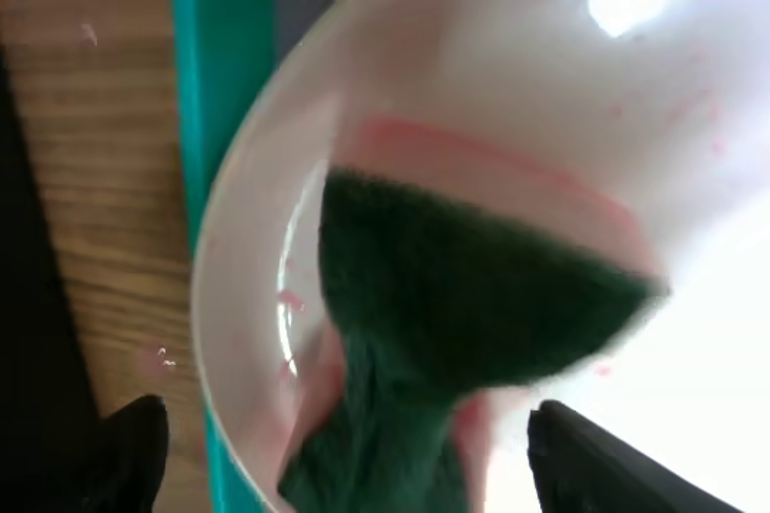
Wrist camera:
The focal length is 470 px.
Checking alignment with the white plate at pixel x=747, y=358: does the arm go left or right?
Right
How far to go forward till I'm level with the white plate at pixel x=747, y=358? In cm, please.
1.1cm
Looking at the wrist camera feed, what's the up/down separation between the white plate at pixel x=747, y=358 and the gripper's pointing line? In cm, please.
Up by 0.8cm
